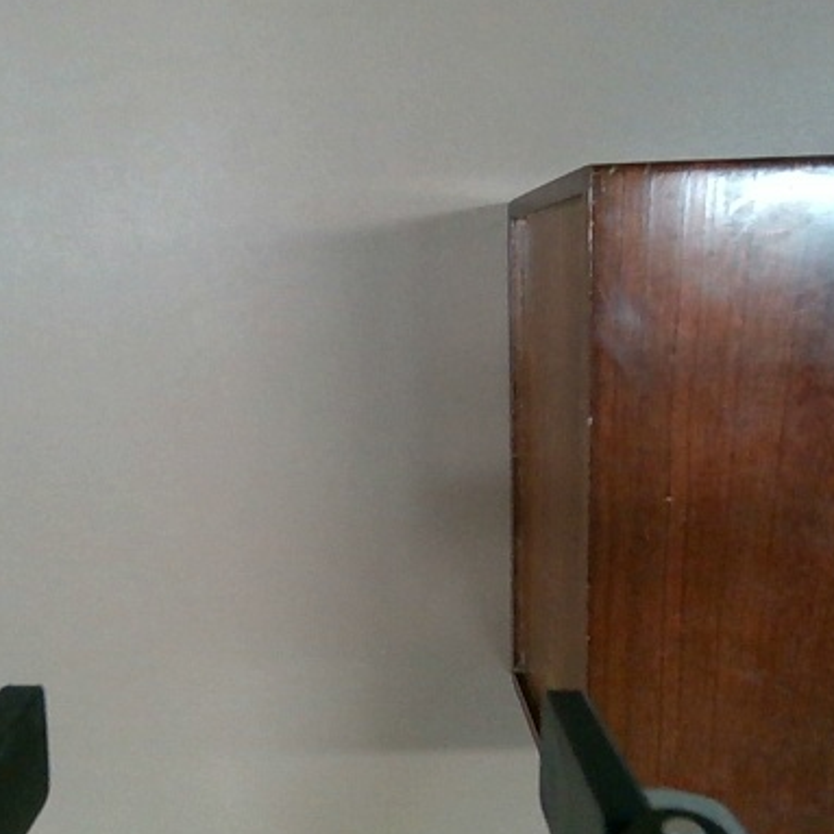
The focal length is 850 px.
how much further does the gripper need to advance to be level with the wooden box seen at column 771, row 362 8.8in
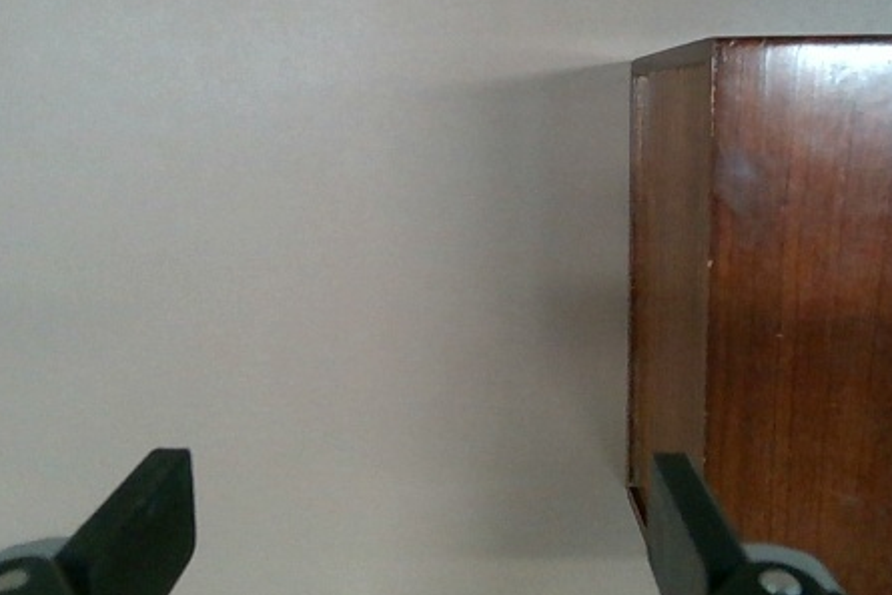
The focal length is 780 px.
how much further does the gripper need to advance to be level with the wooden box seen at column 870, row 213 9.1in
